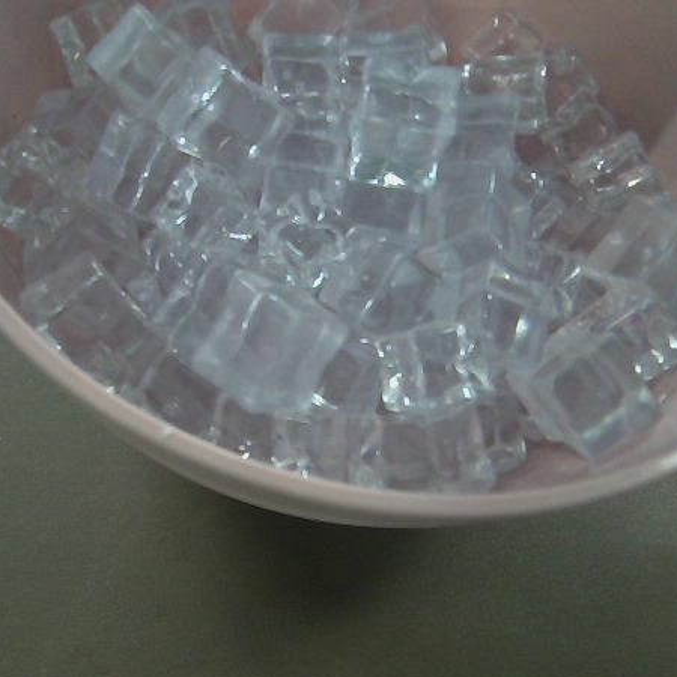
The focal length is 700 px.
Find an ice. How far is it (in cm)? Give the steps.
Pixel: (140, 59)
Opposite edges: (110, 32), (172, 91)
Size in pixels = √((172 − 110)² + (91 − 32)²) = 86 px
Actual size ≈ 2.2 cm
Depth = focal length × actual size ÷ size in pixels = 700 × 2.2 ÷ 86 = 17.9 cm
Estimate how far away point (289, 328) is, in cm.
15.2
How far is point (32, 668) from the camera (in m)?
0.18
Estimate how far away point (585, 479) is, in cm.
11.8
